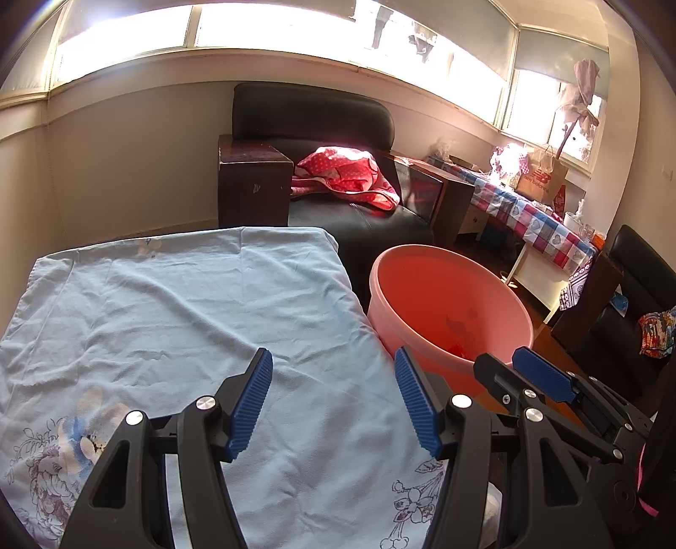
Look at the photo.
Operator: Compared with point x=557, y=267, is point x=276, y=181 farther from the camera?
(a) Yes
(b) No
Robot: (b) No
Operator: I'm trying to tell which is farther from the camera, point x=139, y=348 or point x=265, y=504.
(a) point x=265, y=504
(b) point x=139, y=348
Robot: (b) point x=139, y=348
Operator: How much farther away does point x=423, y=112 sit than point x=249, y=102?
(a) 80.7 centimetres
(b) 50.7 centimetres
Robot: (b) 50.7 centimetres
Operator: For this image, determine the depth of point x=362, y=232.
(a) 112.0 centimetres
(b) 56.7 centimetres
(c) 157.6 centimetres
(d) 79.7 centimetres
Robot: (d) 79.7 centimetres
